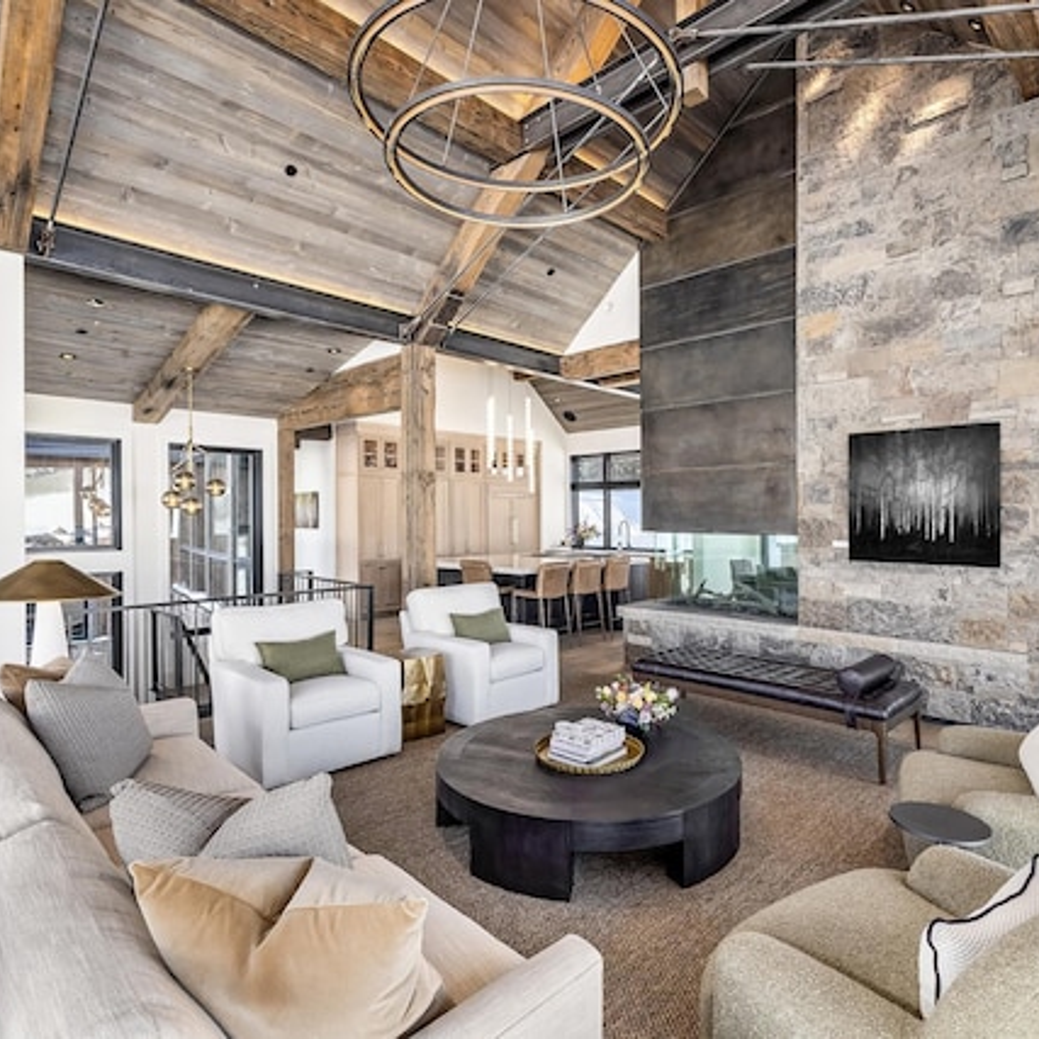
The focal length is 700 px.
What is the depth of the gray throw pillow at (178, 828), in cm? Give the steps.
Edge pixels: (110, 821), (247, 800)
Physical size ≈ 30.3 cm
Size in the image = √((247 − 110)² + (821 − 800)²) = 139 px
Depth = focal length × physical size / size in the image = 700 × 30.3 / 139 = 152.6 cm
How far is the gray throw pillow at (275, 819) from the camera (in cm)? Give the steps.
Edge pixels: (199, 852), (352, 862)
Physical size ≈ 32.9 cm
Size in the image = √((352 − 199)² + (862 − 852)²) = 153 px
Depth = focal length × physical size / size in the image = 700 × 32.9 / 153 = 150.5 cm
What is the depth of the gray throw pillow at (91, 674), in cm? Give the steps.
Edge pixels: (63, 677), (127, 683)
Physical size ≈ 26.2 cm
Size in the image = √((127 − 63)² + (683 − 677)²) = 64 px
Depth = focal length × physical size / size in the image = 700 × 26.2 / 64 = 286.6 cm
